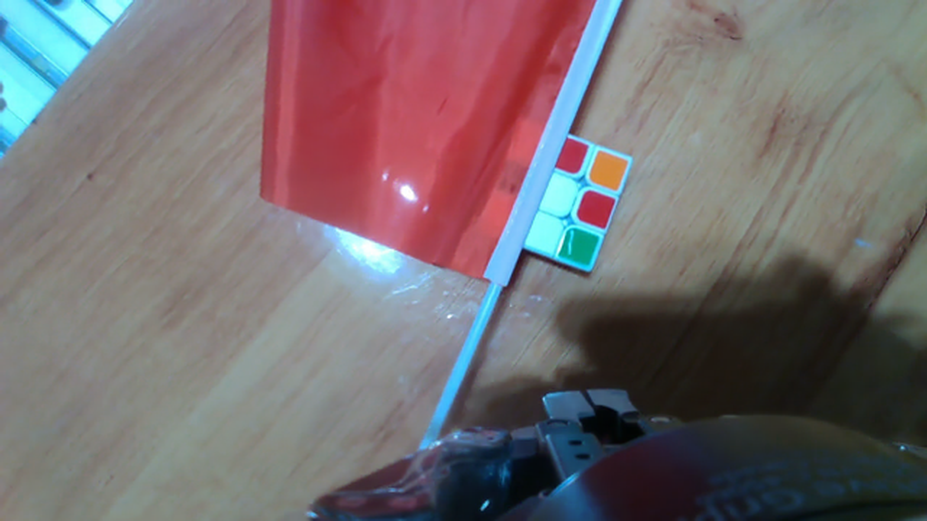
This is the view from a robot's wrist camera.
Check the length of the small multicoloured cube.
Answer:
It comes to about 5.4 cm.
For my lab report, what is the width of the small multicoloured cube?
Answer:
I'd estimate 3.1 cm.
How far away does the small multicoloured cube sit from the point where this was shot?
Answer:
Its depth is about 29.5 cm.
